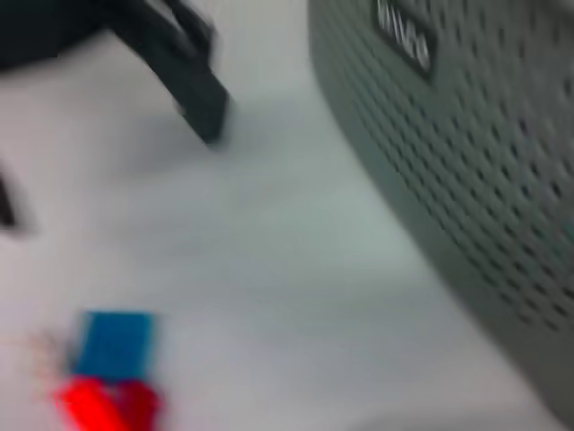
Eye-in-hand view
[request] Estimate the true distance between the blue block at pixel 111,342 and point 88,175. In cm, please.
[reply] 12.2
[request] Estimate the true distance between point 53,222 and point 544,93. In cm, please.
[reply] 25.6
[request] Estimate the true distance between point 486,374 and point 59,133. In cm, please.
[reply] 28.8
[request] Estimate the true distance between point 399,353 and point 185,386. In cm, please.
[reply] 9.7
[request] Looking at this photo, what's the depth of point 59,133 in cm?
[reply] 35.3
